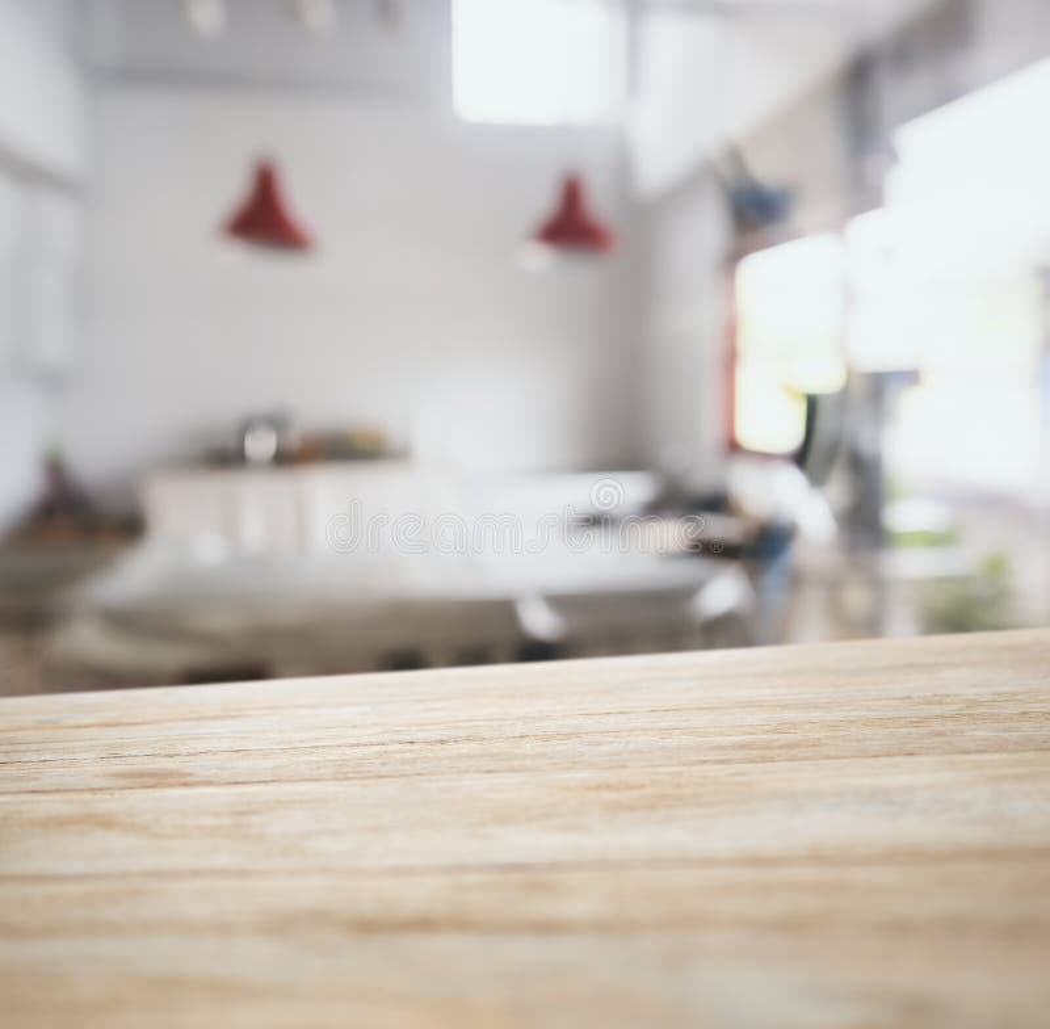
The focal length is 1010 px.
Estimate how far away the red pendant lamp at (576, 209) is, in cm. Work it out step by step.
Edges: (572, 171), (572, 252)
Actual span ≈ 30.7 cm
Span in pixels = 252 − 171 = 81 px
Depth = focal length × actual span ÷ span in pixels = 1010 × 30.7 ÷ 81 = 382.8 cm
